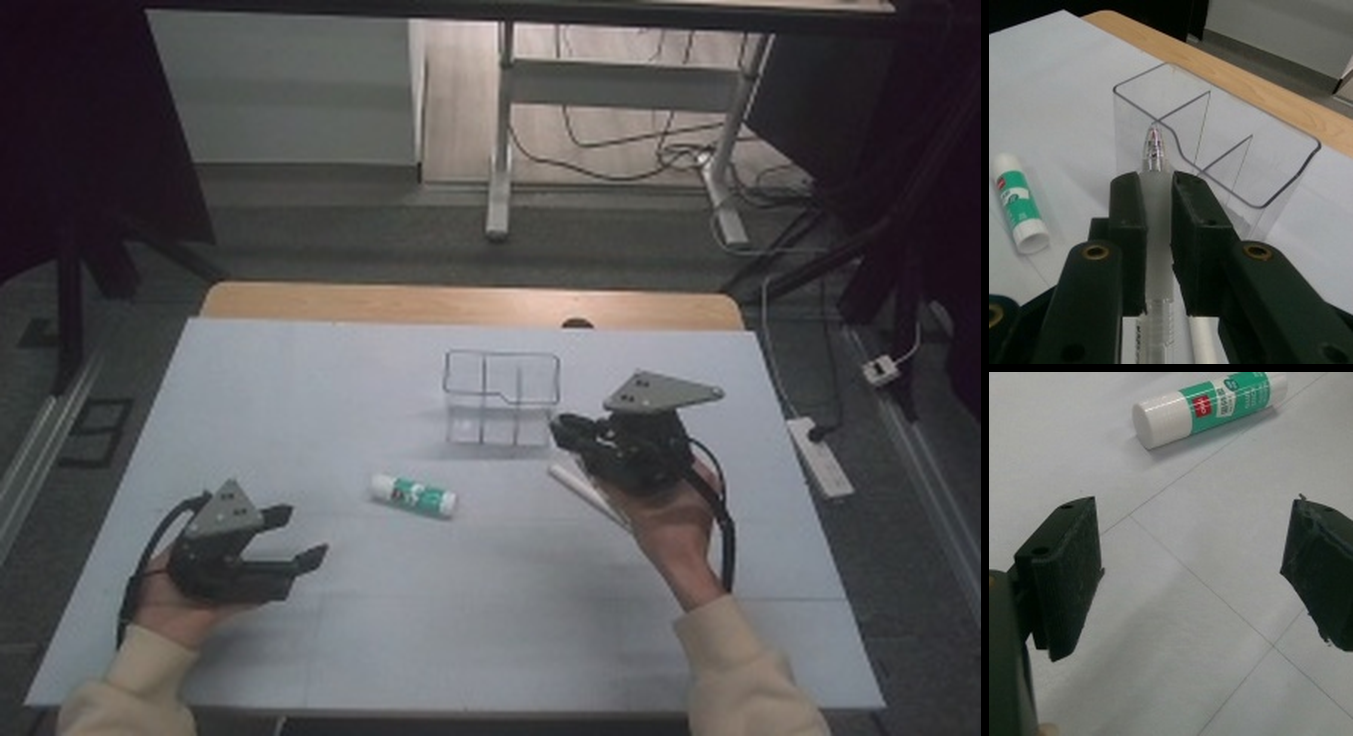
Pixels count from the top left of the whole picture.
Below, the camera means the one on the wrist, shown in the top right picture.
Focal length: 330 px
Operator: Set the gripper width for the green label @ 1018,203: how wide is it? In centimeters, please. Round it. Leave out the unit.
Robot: 2
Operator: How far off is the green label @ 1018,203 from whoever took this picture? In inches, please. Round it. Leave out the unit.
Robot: 10
